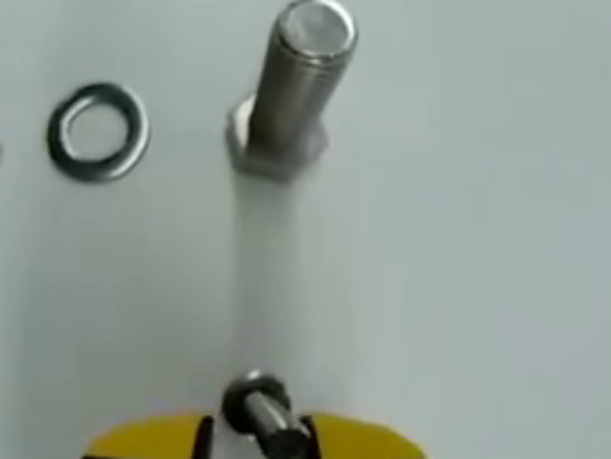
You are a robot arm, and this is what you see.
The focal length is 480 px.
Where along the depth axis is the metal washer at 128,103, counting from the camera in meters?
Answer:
0.160
